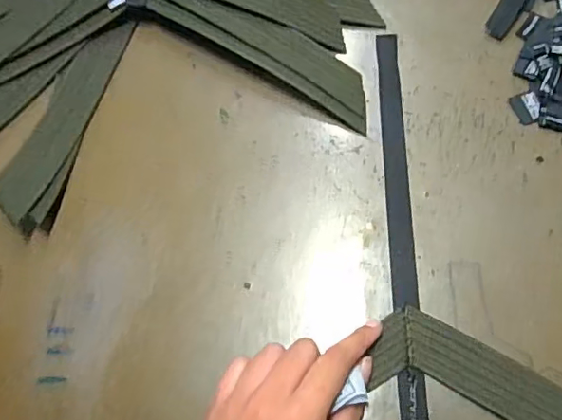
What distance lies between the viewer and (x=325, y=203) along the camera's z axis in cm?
37.4

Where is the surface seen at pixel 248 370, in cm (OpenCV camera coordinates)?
(-1.6, 8.9, 31.7)

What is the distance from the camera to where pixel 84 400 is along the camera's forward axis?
35.2cm

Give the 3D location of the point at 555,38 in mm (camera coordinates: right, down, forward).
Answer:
(209, -131, 384)

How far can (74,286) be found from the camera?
380 mm

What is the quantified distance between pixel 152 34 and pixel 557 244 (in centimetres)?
33.4

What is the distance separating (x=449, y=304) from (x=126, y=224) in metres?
0.22

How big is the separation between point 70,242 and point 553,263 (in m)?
0.32

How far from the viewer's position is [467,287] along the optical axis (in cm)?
34.0

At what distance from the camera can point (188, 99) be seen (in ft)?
1.37

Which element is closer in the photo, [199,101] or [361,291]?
[361,291]

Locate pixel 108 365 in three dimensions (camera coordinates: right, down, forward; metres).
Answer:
(-0.102, 0.094, 0.359)

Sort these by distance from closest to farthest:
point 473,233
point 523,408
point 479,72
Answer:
1. point 523,408
2. point 473,233
3. point 479,72

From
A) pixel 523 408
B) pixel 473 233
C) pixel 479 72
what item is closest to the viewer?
pixel 523 408

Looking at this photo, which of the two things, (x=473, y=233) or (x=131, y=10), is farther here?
(x=131, y=10)

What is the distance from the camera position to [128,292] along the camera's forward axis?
0.38m

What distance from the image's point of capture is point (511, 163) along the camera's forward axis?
36.6 cm

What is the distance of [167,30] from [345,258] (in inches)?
8.82

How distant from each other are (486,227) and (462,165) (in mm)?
47

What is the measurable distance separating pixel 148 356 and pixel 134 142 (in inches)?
5.91

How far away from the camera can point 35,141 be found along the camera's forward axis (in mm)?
407

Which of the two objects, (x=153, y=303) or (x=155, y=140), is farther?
(x=155, y=140)

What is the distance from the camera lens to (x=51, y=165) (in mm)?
398
